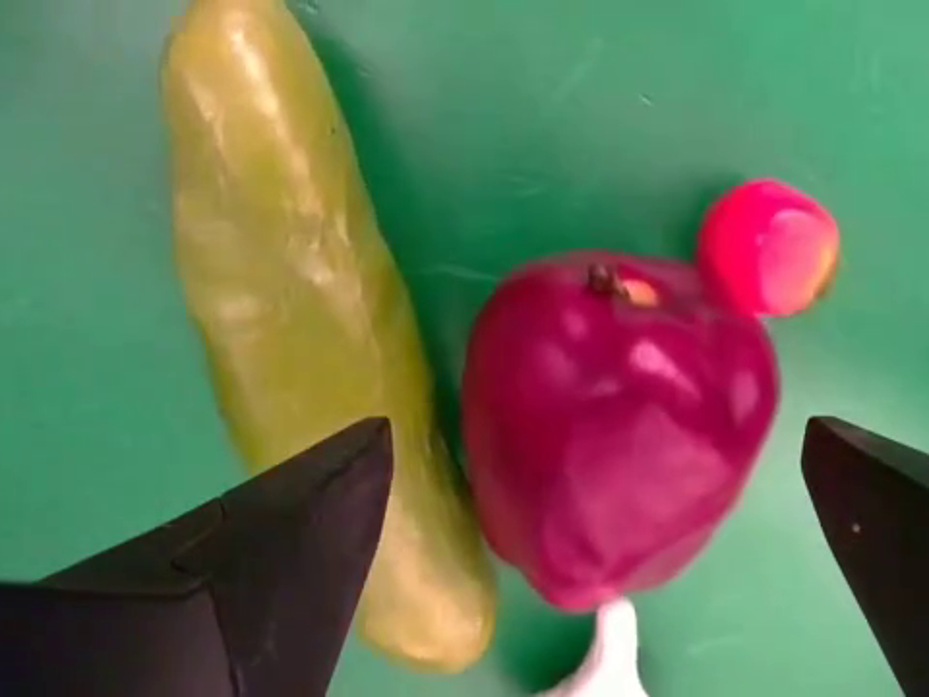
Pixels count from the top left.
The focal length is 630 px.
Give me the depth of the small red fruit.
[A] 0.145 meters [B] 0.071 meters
A
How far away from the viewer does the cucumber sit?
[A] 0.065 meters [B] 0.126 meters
B
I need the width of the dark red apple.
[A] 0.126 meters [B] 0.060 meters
B
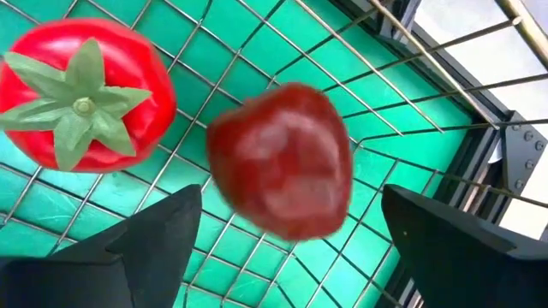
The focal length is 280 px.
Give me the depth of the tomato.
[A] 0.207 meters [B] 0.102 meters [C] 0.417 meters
B
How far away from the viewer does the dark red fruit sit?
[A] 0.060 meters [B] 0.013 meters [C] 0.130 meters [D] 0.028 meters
C
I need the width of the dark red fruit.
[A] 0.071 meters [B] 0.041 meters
A
